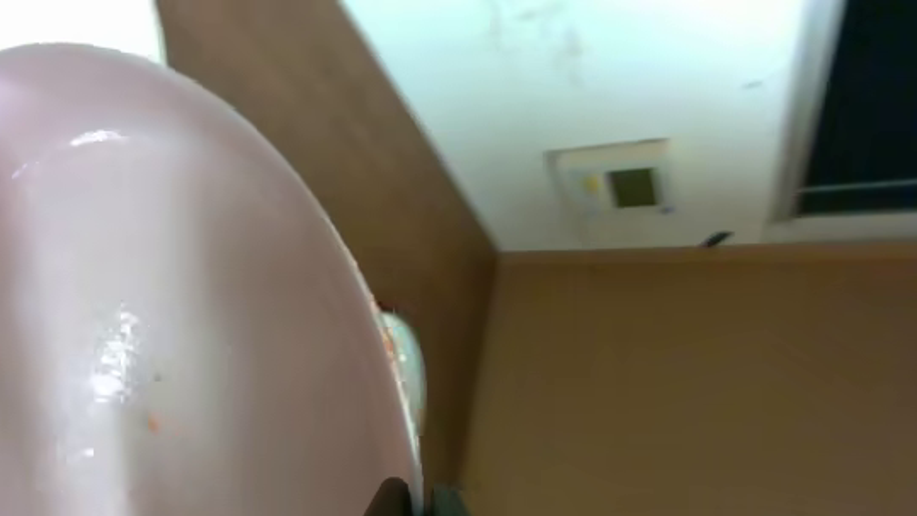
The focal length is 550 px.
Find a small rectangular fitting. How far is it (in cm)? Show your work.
Position in the image: (621, 179)
Opposite edges: (553, 182), (665, 176)
Apparent span = √((665 - 553)² + (182 - 176)²) = 112 px
Physical span ≈ 12.8 cm
Distance = focal length · physical span / apparent span = 550 · 12.8 / 112 = 62.9 cm
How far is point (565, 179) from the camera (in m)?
0.681
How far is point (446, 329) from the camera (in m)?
0.715
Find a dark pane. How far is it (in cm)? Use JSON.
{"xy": [888, 103], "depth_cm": 50.3}
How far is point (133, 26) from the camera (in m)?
0.290
